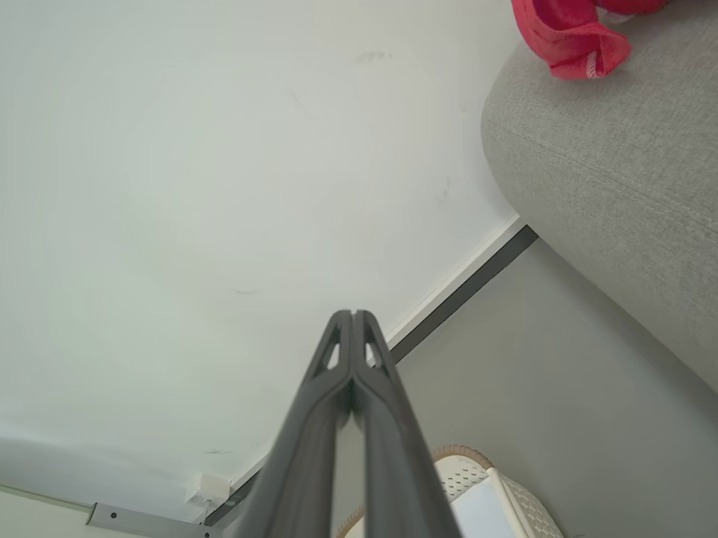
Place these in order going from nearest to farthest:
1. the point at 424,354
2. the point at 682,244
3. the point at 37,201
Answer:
the point at 682,244, the point at 37,201, the point at 424,354

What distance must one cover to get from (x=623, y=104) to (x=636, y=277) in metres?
0.113

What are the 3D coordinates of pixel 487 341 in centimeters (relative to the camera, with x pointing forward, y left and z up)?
(65.7, -23.2, -13.1)

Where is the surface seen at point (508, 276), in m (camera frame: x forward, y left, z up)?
(0.697, -0.284, -0.015)

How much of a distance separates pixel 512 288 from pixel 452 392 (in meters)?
0.224

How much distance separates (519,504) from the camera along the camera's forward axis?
13.64 inches

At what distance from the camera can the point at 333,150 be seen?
564mm

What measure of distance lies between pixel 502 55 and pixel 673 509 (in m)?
0.596

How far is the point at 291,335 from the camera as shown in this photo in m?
0.736

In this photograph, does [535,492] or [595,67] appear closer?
[595,67]

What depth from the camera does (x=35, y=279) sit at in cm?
60.0

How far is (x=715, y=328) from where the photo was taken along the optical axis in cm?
18.9

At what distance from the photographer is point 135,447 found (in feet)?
2.795

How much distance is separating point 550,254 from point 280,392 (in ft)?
2.057

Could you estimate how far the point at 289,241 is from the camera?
24.83 inches

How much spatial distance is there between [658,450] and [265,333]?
63.2 centimetres

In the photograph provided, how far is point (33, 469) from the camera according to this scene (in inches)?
33.37

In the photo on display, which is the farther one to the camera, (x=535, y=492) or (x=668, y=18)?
(x=535, y=492)

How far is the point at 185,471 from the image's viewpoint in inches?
36.63

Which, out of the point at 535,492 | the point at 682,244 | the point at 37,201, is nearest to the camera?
the point at 682,244

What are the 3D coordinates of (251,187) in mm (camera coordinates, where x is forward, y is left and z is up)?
(575, 167, 127)

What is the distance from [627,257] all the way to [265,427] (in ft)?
2.802

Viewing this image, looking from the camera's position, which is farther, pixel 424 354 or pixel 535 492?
pixel 424 354
